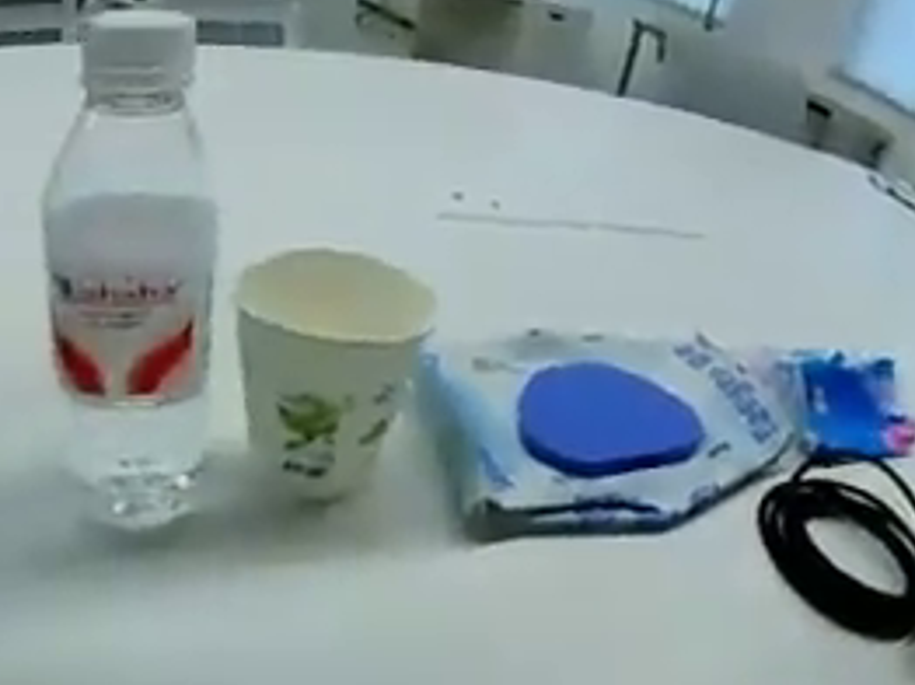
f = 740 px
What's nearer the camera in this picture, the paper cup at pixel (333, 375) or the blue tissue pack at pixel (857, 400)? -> Closer: the paper cup
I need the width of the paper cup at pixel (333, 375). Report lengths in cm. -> It's about 6.4 cm across.
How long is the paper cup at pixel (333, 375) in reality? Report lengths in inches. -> Best guess, 3.6 in.
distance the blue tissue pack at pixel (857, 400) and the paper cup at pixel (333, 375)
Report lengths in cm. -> They're about 38.8 cm apart.
